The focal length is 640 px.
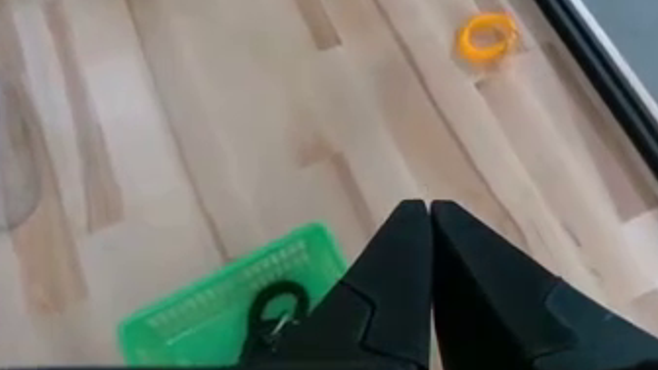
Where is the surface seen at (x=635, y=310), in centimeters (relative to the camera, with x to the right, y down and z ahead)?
(23.1, 9.4, 47.2)

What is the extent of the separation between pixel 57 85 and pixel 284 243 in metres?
0.262

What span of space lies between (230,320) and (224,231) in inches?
2.69

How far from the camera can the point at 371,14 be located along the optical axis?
1.870 feet

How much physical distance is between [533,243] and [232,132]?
0.850 ft

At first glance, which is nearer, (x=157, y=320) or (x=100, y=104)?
(x=157, y=320)

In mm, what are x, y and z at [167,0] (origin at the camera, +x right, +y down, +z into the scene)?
(-147, -169, 582)

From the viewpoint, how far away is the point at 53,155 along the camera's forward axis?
53.4 cm

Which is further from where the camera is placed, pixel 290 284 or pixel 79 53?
pixel 79 53

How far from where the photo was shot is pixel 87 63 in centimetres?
56.3

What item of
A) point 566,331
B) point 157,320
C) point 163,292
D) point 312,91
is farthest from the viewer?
point 312,91

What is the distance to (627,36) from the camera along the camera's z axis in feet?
4.917

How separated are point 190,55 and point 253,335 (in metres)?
0.249

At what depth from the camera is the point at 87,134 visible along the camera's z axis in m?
0.540

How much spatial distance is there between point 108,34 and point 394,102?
10.29 inches

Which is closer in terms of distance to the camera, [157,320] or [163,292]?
[157,320]

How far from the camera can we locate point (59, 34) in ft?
1.884

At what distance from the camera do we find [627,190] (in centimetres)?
50.3

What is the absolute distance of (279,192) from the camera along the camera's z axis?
0.516 m

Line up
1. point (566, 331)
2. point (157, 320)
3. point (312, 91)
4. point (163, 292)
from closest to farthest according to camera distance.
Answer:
point (566, 331) → point (157, 320) → point (163, 292) → point (312, 91)

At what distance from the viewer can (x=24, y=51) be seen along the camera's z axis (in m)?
0.569

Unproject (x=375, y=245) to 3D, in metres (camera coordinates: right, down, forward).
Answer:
(0.006, 0.008, 0.088)

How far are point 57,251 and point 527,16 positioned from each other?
0.441 m
